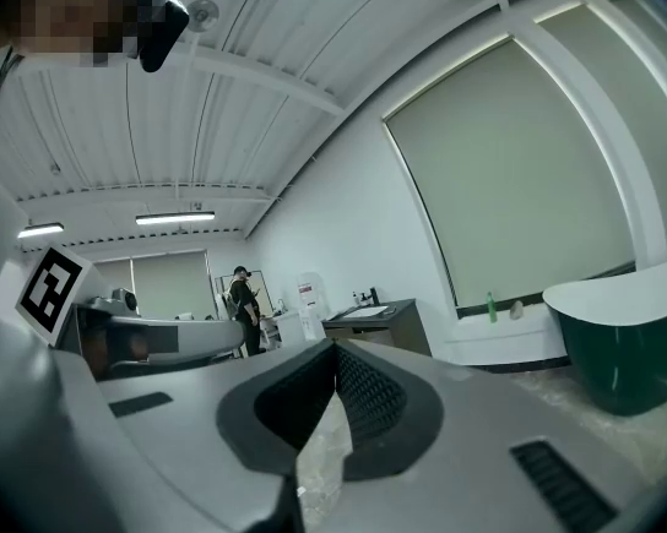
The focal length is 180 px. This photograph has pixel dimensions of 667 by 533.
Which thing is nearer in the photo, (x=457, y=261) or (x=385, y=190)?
(x=457, y=261)

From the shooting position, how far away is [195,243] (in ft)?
12.736

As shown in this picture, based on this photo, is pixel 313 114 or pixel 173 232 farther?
pixel 173 232

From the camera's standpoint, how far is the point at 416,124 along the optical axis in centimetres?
143.7

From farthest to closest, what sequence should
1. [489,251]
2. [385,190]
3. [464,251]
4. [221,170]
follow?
[221,170] → [385,190] → [464,251] → [489,251]

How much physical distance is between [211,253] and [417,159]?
4623mm

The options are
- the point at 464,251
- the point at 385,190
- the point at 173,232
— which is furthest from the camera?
the point at 173,232

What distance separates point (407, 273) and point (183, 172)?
3074 mm

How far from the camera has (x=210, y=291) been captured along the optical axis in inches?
157.14

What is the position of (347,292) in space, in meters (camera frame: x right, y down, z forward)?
(0.171, 0.315, 2.252)

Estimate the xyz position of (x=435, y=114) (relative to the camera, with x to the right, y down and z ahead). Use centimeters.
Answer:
(95.2, -139.1, 127.7)

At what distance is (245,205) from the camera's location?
11.393ft

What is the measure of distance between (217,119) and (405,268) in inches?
96.70

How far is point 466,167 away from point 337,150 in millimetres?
1421

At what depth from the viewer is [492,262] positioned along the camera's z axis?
123.5 cm

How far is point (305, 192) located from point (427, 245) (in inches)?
72.83

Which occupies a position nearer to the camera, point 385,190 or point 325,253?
point 385,190

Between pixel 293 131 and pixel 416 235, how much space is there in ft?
6.315

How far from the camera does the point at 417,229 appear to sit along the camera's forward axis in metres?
1.492

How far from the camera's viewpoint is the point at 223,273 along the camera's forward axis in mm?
4146

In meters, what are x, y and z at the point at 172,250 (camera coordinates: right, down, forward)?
(-3.735, -0.324, 3.504)

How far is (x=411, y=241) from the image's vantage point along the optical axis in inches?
61.26

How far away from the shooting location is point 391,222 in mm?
1665
